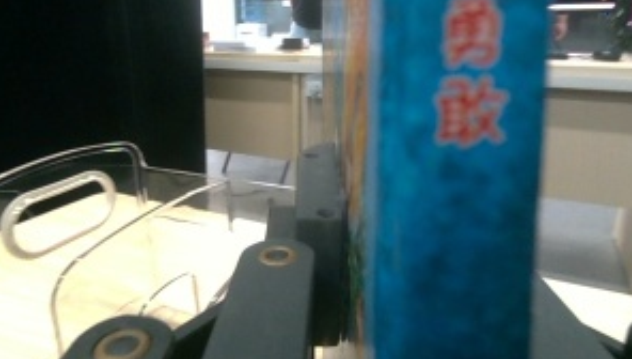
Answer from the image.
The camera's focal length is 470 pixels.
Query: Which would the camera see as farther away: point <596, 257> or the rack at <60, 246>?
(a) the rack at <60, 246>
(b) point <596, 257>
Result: (b) point <596, 257>
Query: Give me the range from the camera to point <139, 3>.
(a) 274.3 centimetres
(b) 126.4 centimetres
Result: (b) 126.4 centimetres
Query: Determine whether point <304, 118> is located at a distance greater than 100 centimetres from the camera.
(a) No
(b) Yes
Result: (b) Yes
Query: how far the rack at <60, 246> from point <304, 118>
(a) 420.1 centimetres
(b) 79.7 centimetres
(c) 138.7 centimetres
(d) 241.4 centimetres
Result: (c) 138.7 centimetres
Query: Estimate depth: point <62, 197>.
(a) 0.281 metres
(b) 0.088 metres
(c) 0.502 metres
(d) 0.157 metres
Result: (a) 0.281 metres
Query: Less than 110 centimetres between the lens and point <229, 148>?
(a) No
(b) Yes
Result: (a) No
